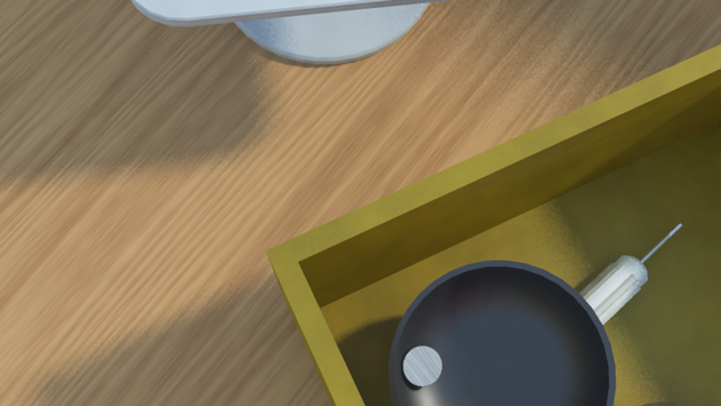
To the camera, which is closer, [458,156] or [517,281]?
[517,281]

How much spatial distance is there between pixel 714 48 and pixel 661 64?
133mm

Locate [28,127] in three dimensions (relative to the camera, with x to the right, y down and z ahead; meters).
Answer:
(-0.209, -0.047, 0.584)

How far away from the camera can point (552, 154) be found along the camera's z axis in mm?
463

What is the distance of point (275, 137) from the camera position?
22.89 inches

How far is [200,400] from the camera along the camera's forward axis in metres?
0.531

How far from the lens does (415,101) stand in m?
0.589

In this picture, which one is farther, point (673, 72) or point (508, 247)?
point (508, 247)

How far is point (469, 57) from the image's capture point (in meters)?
0.598

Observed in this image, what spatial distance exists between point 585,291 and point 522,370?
0.096 meters

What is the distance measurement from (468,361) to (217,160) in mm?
211

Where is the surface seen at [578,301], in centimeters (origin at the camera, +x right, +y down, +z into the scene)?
(10.1, 4.5, 42.7)

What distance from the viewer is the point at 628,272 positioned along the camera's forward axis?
1.730ft

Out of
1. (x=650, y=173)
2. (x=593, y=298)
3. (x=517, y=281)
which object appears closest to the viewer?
(x=517, y=281)

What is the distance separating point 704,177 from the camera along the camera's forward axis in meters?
0.567

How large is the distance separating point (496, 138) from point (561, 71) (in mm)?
63

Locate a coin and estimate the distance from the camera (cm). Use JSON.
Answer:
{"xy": [422, 366], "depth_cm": 45.6}

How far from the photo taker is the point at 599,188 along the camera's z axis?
1.853 ft
